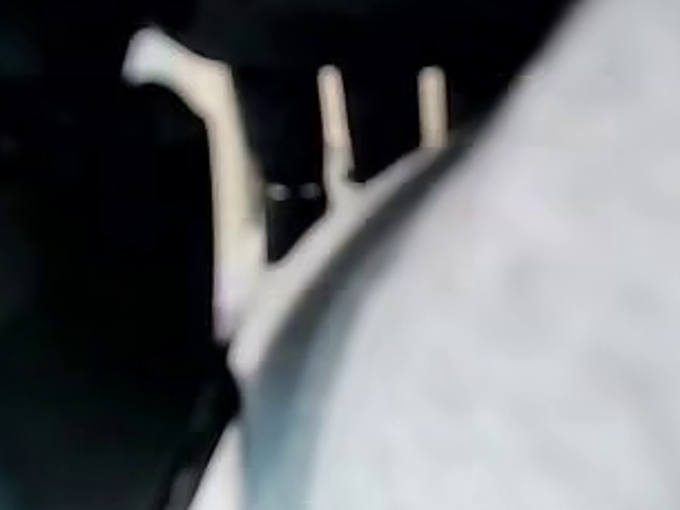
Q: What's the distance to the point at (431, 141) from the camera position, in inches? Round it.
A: 4 in, roughly.
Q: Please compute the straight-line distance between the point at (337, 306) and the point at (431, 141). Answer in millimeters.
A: Around 39 mm.
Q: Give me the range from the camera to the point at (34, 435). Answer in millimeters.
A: Estimated at 80 mm.
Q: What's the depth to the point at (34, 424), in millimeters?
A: 79 mm or so.
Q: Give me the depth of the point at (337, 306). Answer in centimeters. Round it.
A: Maybe 8 cm.
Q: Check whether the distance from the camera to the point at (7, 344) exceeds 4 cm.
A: yes
